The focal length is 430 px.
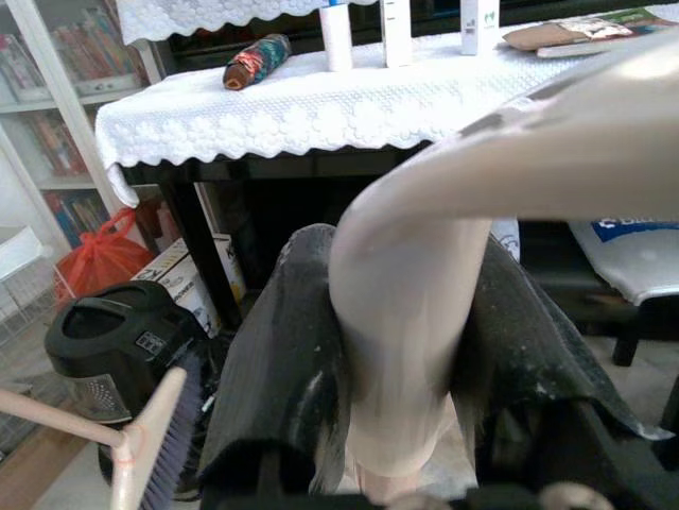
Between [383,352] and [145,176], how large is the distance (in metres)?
0.842

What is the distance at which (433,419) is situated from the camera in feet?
0.261

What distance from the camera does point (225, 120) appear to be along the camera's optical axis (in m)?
0.694

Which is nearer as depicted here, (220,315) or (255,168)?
(255,168)

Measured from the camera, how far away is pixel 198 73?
34.98 inches

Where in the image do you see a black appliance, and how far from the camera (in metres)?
(117, 340), 0.764 metres

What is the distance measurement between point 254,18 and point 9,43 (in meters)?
0.865

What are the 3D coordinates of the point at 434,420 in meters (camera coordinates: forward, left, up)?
(0.080, -0.017, -0.032)

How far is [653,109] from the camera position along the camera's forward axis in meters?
0.053

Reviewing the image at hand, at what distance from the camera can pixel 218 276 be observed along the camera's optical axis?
1.024 metres

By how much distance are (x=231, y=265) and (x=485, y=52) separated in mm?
841

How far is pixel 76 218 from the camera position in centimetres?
146.8

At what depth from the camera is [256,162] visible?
716 mm

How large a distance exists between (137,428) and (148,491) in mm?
89

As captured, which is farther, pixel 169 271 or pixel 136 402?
pixel 169 271

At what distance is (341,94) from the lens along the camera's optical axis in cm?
62.5

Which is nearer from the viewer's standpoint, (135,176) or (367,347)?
(367,347)

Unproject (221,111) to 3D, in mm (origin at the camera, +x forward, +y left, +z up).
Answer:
(689, 195, 223)
